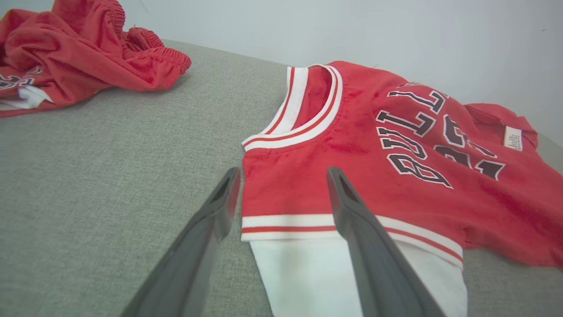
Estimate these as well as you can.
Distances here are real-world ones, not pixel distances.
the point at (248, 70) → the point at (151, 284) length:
0.326 metres.
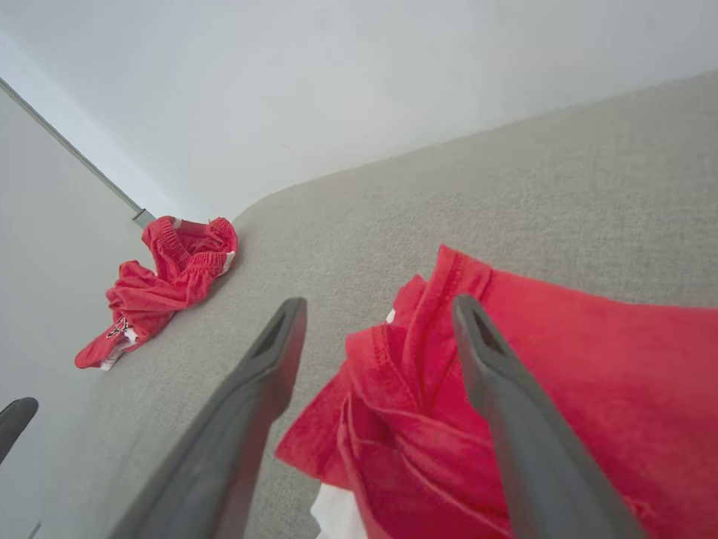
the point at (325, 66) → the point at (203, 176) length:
0.447 metres.
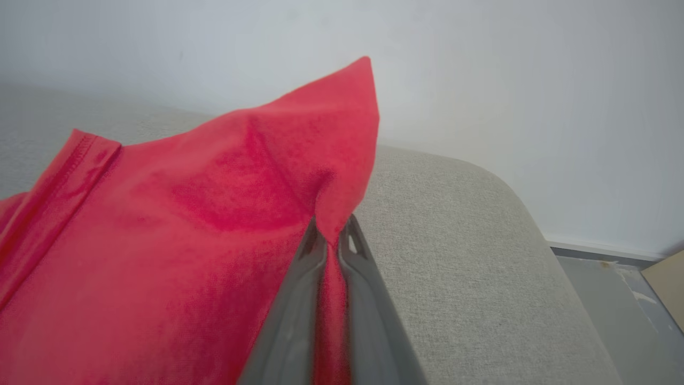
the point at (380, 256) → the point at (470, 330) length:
0.079 metres.
